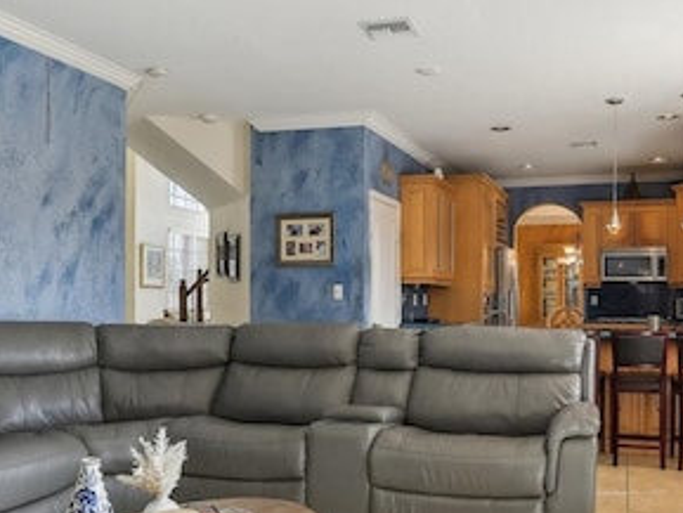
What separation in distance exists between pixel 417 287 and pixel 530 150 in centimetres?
182

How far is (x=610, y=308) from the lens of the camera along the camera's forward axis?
27.3 ft

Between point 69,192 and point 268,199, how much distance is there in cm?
207

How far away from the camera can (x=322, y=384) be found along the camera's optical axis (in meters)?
4.04

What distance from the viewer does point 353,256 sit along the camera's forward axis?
626 cm

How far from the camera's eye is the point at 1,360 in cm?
381

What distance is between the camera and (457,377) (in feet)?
12.6

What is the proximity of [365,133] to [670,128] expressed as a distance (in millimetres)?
2681

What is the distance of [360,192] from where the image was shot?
628 centimetres

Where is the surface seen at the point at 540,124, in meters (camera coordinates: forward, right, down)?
(6.45, 1.73, -1.13)

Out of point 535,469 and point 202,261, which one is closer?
point 535,469

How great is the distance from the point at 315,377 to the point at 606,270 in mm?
5006

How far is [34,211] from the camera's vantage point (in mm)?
4517

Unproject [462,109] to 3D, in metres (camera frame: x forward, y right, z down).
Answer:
(6.05, 0.98, -1.16)

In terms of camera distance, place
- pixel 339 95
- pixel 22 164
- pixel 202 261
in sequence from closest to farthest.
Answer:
pixel 22 164
pixel 339 95
pixel 202 261

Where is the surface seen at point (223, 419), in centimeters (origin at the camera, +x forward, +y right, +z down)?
(406, -63, 89)

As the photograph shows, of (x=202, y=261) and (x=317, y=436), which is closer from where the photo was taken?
(x=317, y=436)

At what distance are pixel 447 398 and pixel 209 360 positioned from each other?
4.75 ft

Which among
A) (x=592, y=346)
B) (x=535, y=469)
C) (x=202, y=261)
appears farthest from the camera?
(x=202, y=261)

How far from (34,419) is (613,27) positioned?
12.2 ft

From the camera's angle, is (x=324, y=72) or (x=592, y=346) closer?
(x=592, y=346)

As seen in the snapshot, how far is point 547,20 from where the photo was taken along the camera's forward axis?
4107 millimetres

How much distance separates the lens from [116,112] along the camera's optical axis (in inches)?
208
